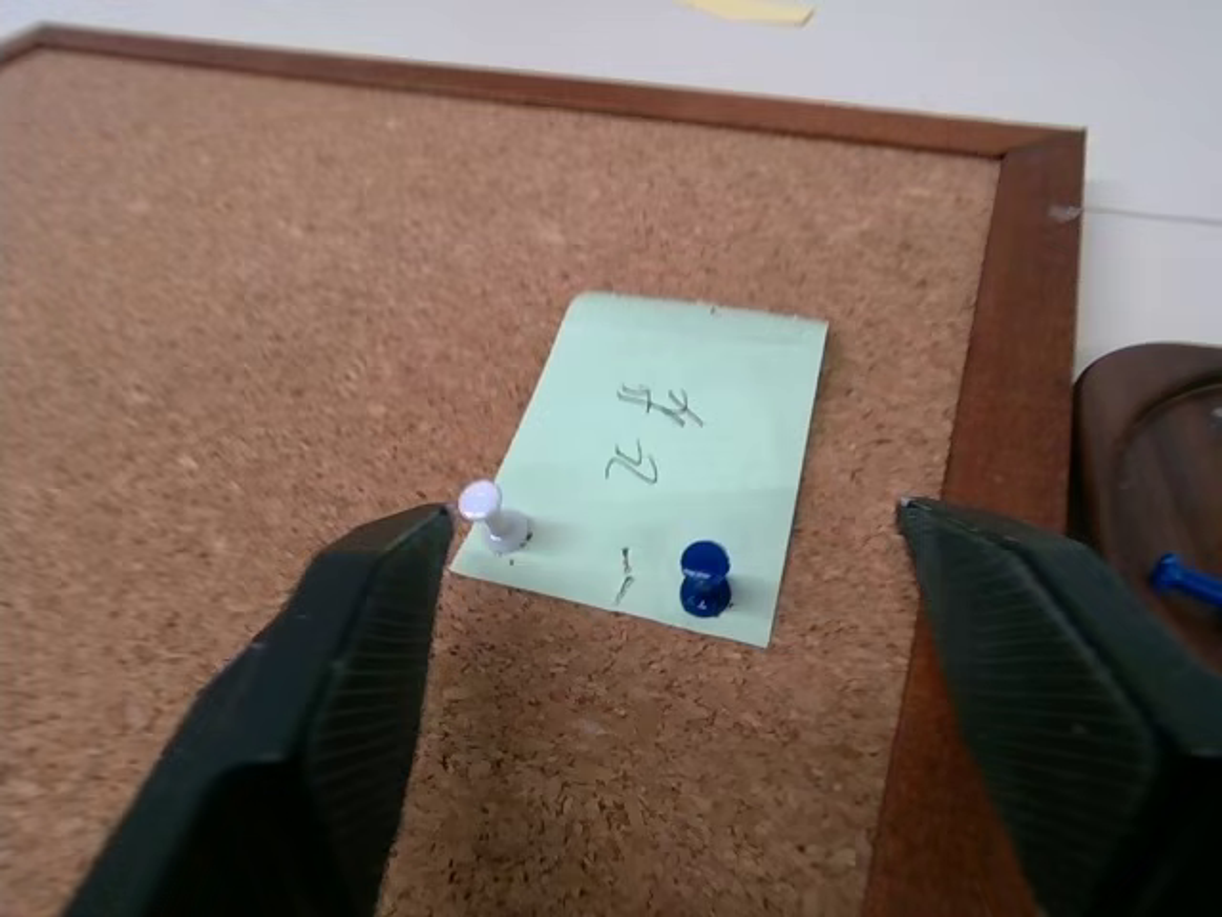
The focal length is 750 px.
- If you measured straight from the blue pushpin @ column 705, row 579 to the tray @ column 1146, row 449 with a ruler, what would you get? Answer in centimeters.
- 8.4 centimeters
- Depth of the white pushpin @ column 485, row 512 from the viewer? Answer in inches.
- 4.4 inches
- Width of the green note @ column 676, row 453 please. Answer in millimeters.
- 51 millimeters
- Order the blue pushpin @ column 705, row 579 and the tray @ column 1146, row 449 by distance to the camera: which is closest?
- the blue pushpin
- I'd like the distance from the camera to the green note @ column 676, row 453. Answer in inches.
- 5.2 inches
